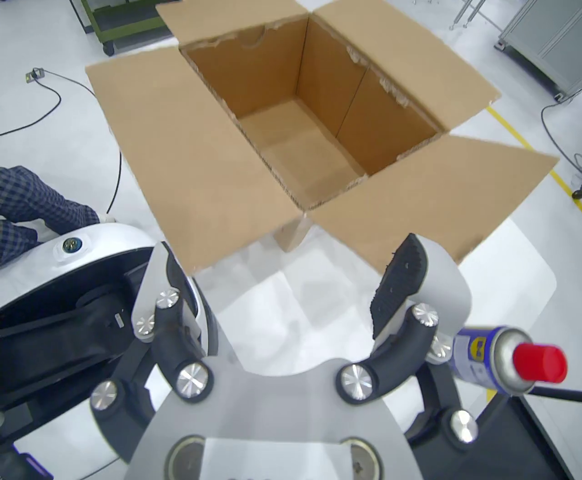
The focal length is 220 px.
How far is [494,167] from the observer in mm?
196

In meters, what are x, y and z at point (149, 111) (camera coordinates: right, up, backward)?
(-0.145, 0.130, -0.228)

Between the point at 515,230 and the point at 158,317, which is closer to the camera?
the point at 158,317

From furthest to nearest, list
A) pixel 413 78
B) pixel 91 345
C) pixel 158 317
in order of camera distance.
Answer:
pixel 91 345
pixel 413 78
pixel 158 317

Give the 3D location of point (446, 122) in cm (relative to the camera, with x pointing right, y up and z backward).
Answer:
(21.5, 14.3, -27.0)

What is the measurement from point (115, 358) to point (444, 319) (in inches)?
29.97

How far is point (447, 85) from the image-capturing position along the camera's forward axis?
0.931 ft

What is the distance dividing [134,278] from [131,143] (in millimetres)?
542

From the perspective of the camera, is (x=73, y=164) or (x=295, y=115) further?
(x=73, y=164)

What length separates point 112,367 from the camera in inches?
20.56

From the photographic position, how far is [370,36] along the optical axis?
317 mm

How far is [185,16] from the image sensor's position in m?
0.312

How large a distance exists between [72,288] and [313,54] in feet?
2.613

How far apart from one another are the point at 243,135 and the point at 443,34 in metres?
3.228

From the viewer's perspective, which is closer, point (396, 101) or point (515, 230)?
point (396, 101)

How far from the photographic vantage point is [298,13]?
1.118 ft

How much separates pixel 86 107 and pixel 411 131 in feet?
5.472

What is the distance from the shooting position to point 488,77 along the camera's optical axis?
1.868 metres

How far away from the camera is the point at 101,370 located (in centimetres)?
51.4

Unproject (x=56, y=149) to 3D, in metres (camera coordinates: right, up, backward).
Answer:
(-1.179, 0.423, -1.040)

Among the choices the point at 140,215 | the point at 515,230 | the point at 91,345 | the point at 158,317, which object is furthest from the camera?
the point at 140,215

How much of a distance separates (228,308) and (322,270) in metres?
0.161

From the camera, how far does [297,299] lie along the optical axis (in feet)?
1.130
